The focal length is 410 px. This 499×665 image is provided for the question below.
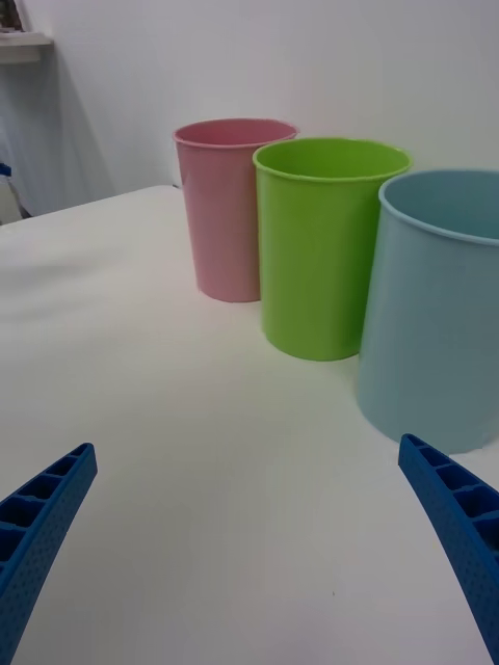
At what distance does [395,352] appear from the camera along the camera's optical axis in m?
0.36

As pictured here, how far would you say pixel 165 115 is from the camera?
915 mm

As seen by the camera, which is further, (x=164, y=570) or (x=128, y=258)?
(x=128, y=258)

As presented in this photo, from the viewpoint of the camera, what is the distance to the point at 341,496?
0.35 metres

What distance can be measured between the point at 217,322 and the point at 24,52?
141.3 centimetres

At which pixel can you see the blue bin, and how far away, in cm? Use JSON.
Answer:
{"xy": [438, 313], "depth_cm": 30.6}

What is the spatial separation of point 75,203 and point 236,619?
5.645 ft

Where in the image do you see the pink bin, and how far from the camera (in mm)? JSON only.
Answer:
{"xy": [230, 219], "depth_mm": 521}

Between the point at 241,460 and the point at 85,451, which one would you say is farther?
the point at 241,460

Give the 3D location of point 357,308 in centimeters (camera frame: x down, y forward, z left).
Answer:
(-3.0, 45.0, -12.3)

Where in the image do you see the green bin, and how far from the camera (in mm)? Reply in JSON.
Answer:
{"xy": [323, 261], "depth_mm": 411}

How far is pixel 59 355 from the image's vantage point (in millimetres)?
518

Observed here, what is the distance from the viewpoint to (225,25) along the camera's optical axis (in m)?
0.67

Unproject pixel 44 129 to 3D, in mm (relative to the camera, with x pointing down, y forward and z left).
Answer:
(-844, 1651, 821)

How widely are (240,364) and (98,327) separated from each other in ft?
0.70

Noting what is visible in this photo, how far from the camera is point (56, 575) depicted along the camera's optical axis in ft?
1.02

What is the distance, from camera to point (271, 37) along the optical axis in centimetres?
60.3

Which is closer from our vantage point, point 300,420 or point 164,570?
point 164,570

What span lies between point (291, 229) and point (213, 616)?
33.3 centimetres

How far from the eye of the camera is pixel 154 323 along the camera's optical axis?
1.855ft
